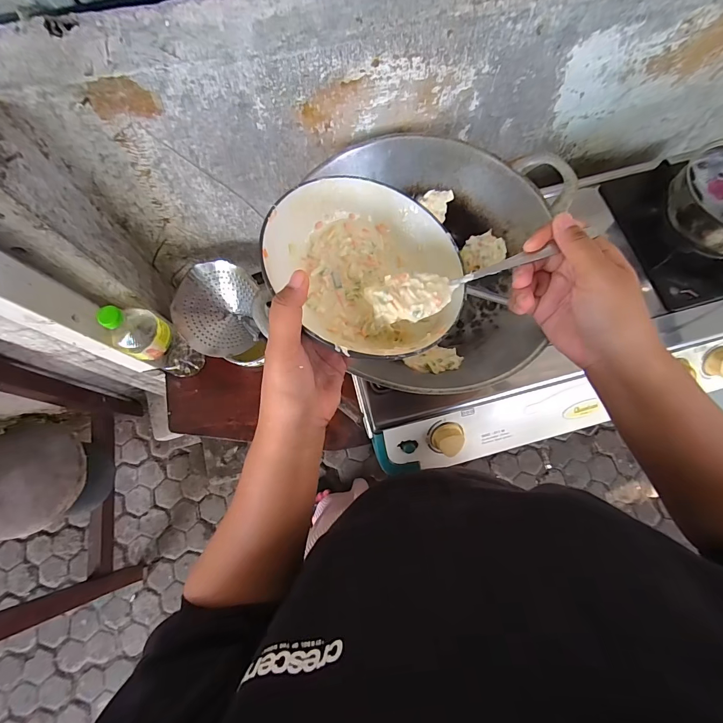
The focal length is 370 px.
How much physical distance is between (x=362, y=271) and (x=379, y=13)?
32.1 centimetres

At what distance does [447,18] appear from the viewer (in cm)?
42.9

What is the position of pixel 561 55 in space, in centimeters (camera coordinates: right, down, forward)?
(27.1, -41.6, 50.1)

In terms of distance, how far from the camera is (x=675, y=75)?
584mm

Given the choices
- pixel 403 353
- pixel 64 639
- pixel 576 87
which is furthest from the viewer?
pixel 64 639

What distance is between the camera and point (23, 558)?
1324 mm

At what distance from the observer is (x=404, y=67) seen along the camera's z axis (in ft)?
1.533

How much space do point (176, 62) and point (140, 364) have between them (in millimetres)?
515

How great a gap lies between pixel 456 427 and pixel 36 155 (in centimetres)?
67.7

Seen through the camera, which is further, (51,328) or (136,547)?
(136,547)

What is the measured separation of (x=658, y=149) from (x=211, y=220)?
34.79 inches

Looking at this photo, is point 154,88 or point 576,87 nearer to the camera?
point 154,88

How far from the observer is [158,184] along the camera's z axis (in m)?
0.553

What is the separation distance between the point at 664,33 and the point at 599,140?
175 millimetres

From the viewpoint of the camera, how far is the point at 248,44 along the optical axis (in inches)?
16.19

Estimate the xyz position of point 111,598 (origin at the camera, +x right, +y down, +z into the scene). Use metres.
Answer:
(-0.897, 0.850, 1.324)

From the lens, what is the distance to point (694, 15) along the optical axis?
19.55 inches

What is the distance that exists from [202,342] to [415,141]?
0.503 m

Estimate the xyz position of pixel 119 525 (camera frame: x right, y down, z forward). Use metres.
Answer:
(-0.888, 0.601, 1.354)

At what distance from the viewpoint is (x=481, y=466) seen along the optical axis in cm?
140.7

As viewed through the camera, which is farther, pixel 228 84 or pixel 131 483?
pixel 131 483

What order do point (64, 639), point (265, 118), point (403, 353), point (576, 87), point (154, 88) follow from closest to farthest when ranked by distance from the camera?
point (403, 353) → point (154, 88) → point (265, 118) → point (576, 87) → point (64, 639)

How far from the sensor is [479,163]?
0.528m
